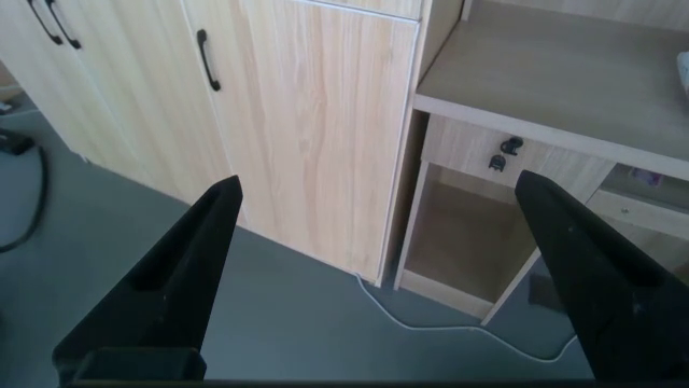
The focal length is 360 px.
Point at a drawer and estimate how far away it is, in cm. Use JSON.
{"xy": [463, 144], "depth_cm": 61.4}
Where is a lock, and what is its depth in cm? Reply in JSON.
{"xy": [508, 147], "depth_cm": 56.9}
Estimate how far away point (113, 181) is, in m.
1.366
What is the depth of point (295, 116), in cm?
72.0
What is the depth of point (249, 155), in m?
0.873
